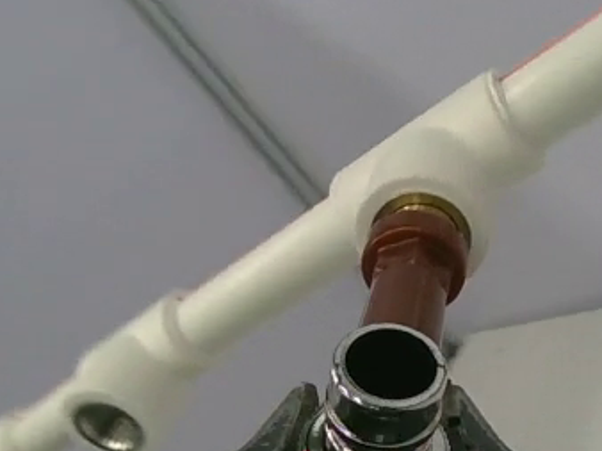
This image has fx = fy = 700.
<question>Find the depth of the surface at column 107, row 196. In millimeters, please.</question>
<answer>811 mm</answer>
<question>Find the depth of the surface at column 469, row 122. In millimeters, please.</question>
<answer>198 mm</answer>
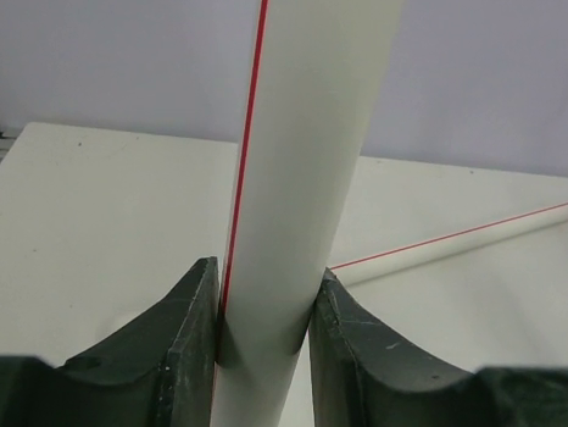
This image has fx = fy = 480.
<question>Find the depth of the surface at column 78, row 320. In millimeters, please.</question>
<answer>410 mm</answer>
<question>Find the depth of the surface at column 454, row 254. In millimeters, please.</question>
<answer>574 mm</answer>
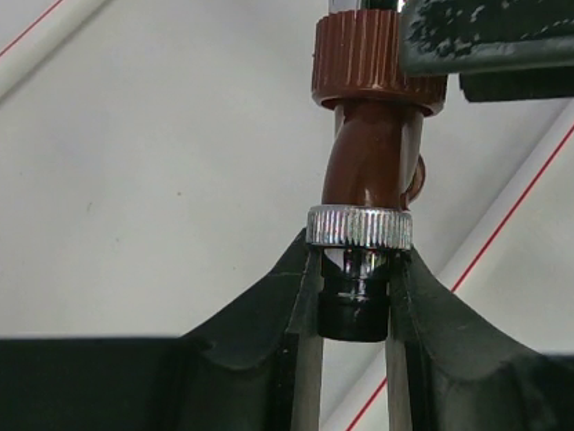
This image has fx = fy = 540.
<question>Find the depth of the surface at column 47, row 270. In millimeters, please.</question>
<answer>405 mm</answer>
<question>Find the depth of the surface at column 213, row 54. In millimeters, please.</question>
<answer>434 mm</answer>
